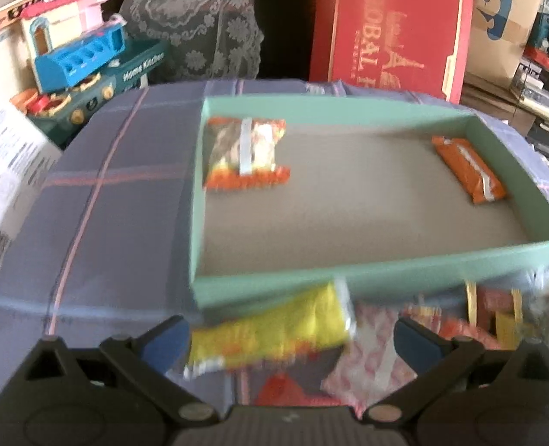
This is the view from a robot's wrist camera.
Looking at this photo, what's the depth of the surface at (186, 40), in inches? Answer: Roughly 33.8 inches.
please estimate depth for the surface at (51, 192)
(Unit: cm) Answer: The surface at (51, 192) sits about 31.5 centimetres away.
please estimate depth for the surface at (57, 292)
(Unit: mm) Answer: 234 millimetres from the camera.
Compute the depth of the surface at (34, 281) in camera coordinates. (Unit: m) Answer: I'd say 0.238 metres.
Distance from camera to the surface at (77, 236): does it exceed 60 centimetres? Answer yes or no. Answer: no
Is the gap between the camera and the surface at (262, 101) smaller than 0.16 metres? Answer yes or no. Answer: no
